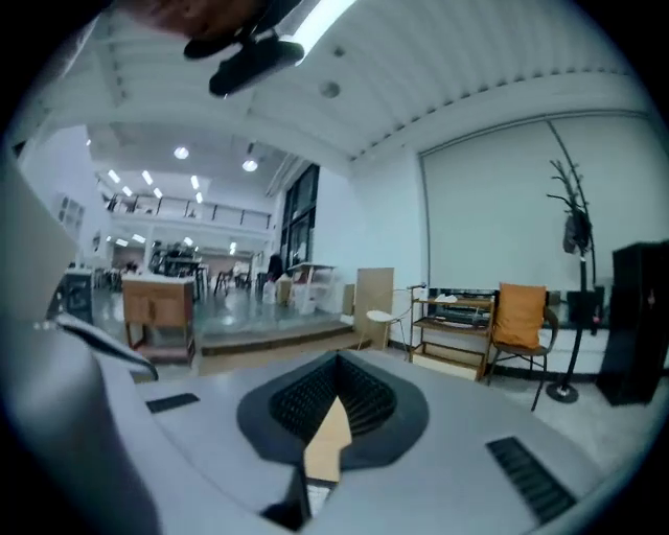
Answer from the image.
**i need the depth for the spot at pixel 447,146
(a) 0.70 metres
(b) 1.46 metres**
b

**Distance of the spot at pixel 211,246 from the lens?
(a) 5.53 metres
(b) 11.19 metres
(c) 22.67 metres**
a

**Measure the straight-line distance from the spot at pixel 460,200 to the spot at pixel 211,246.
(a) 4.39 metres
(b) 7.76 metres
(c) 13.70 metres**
b

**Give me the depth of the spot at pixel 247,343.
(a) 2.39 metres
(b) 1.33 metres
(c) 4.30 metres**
b

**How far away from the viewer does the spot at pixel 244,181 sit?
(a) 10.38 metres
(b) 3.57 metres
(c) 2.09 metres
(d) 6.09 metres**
d

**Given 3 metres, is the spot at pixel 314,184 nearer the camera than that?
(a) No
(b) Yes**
a

